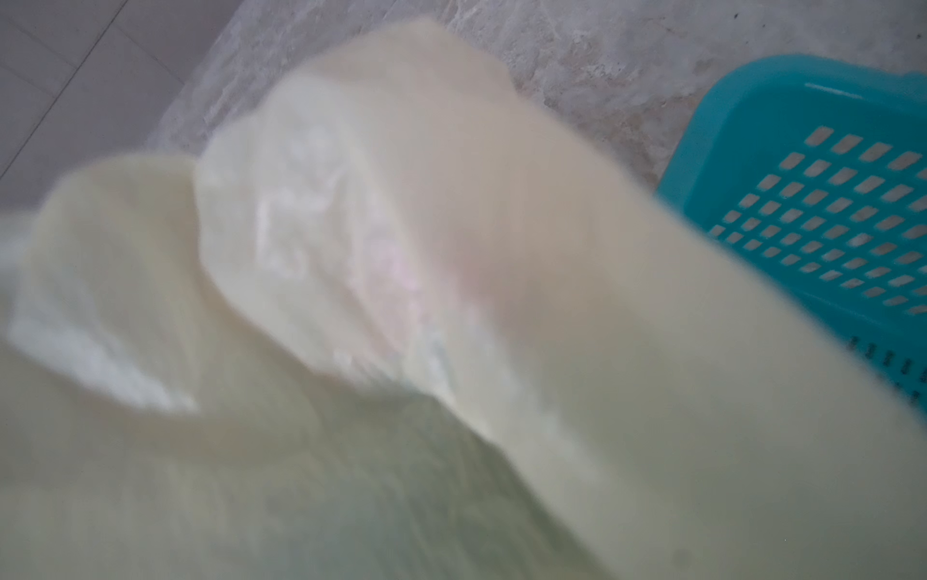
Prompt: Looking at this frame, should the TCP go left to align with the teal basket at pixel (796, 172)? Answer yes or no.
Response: No.

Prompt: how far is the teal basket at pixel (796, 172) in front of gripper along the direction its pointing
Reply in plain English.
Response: Along the gripper's pointing direction, the teal basket at pixel (796, 172) lies ahead of the fingertips by 4.1 inches.

